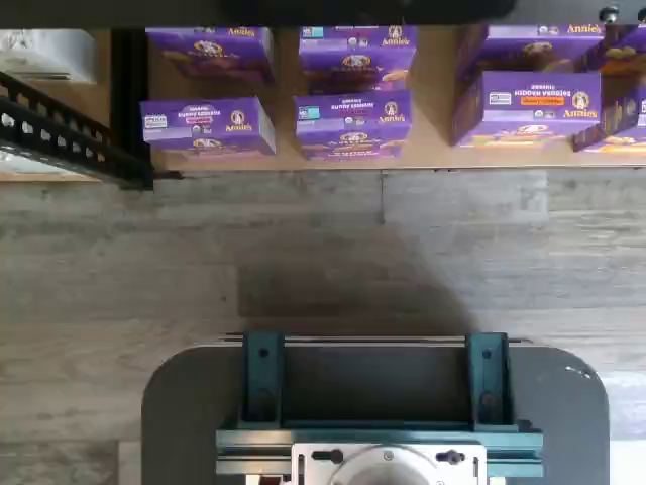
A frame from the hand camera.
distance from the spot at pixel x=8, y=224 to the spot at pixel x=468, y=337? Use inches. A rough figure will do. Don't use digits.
thirty-one inches
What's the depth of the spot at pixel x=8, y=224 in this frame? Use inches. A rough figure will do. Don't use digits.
forty inches
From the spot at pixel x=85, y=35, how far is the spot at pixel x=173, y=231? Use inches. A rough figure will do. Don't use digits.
thirteen inches
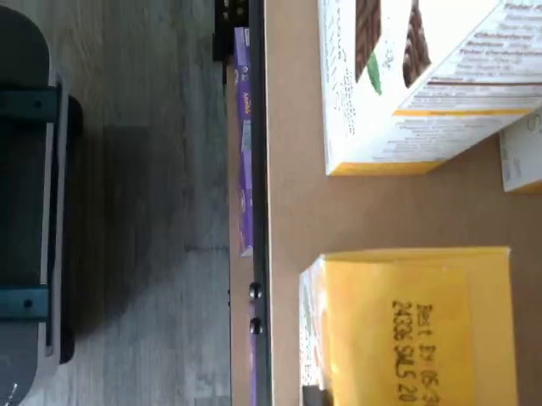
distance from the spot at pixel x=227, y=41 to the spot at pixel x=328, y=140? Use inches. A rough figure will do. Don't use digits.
twenty-nine inches
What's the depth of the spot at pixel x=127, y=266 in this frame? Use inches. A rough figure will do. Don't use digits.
thirty-seven inches
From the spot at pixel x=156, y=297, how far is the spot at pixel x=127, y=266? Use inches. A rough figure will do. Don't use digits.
three inches
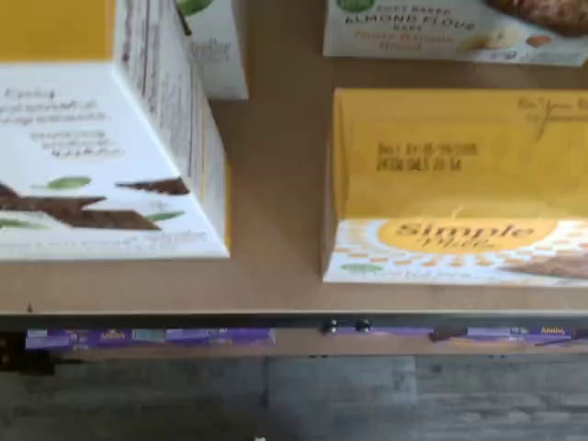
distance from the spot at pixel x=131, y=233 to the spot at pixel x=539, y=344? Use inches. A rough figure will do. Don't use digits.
thirty-two inches
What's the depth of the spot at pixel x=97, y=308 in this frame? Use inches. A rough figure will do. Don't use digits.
twelve inches
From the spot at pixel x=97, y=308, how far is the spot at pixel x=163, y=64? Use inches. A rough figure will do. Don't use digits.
seven inches
